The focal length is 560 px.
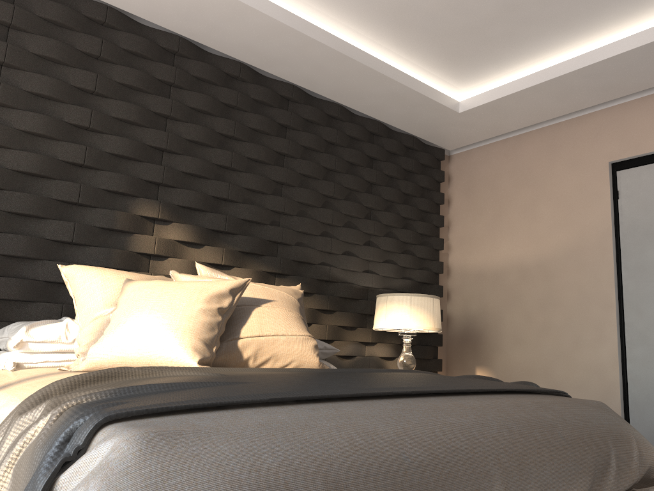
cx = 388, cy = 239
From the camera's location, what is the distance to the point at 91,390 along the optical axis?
50.9 inches

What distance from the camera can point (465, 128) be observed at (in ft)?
14.7

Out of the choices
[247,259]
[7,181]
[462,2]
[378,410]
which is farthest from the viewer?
[247,259]

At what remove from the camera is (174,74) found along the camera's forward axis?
3.23 metres

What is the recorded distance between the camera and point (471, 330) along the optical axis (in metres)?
4.58

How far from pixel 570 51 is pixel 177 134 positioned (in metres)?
2.51

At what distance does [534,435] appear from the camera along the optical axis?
155cm

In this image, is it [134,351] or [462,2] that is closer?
[134,351]

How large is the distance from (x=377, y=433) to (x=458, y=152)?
13.2 ft

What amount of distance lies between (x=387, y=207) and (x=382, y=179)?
21 cm

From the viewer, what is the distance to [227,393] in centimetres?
125

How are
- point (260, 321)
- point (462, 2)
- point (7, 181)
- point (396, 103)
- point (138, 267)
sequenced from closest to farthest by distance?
point (260, 321)
point (7, 181)
point (138, 267)
point (462, 2)
point (396, 103)

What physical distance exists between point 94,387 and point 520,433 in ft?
3.62

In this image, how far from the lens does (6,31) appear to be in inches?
106

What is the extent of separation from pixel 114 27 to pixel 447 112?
2253 mm

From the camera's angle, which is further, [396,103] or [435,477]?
[396,103]

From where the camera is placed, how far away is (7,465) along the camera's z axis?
1.14 m

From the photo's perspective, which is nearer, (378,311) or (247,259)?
(247,259)

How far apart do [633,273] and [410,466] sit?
3.03 metres

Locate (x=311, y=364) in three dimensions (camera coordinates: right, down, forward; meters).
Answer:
(-0.32, 0.52, 2.35)

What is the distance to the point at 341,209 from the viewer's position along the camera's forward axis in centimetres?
402

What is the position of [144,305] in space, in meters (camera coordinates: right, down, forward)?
(-0.88, 0.24, 2.02)

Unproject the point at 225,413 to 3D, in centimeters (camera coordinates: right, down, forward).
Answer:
(-34, 36, 115)
